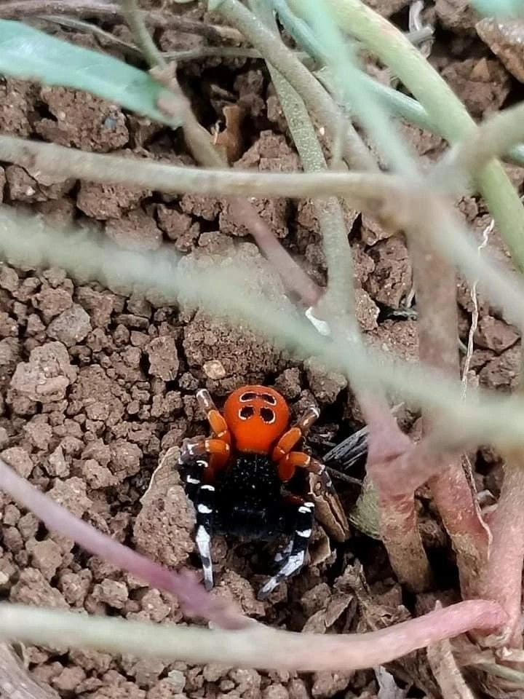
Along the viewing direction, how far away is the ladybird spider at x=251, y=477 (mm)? about 95 mm
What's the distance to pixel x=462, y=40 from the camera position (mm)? about 97 mm
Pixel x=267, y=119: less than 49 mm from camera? no
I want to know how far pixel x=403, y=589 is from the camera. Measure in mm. about 83 mm
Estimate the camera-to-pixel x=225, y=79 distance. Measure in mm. about 96 mm
